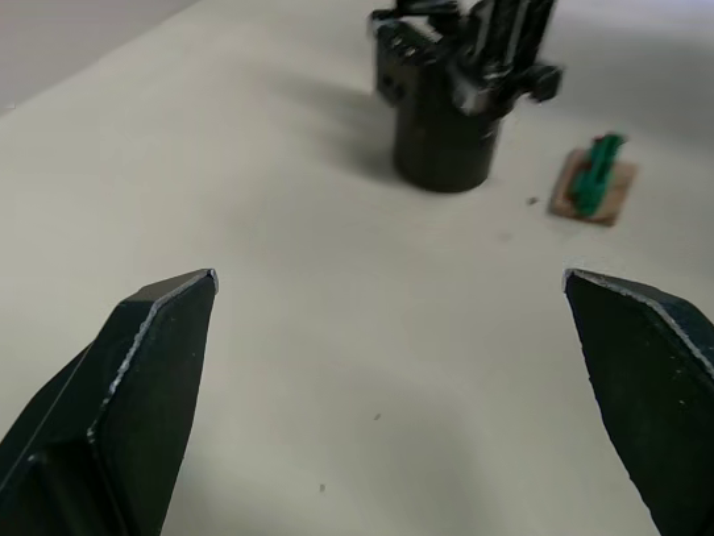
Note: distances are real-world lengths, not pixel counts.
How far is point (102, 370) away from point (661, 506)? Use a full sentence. The Euclidean distance from point (102, 370) to point (661, 506) measures 3.1 inches.
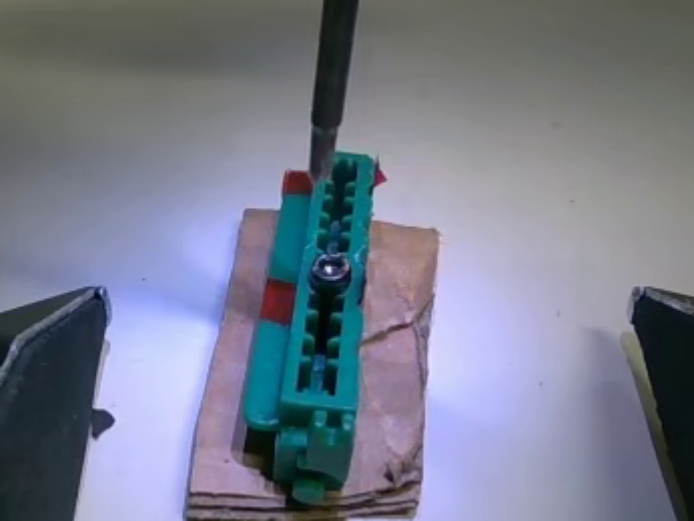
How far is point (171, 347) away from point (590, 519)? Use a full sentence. The Euclidean distance from point (171, 347) to point (590, 519) measures 2.3 inches.
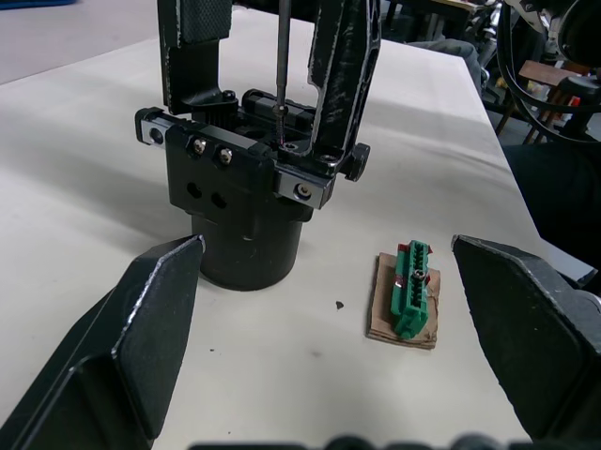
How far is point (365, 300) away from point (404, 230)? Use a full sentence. The Euclidean distance from point (365, 300) to point (404, 230) measures 2.3 inches.
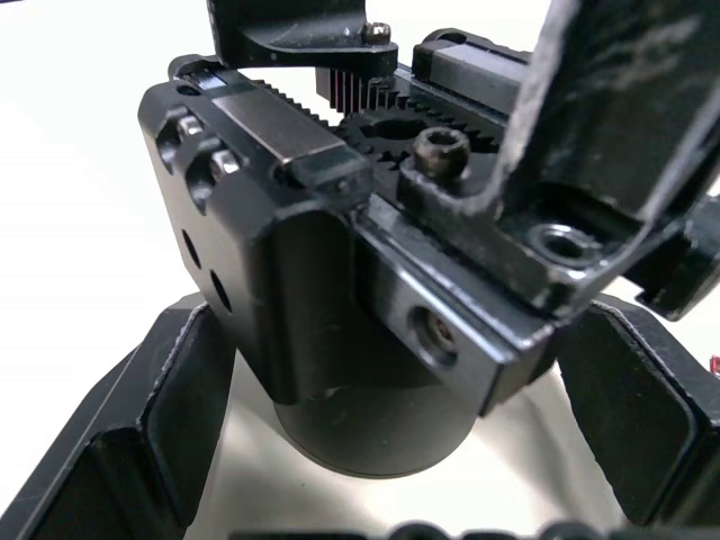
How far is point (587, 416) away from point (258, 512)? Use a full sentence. The Euclidean distance from point (587, 416) to point (258, 512) measures 2.5 inches.
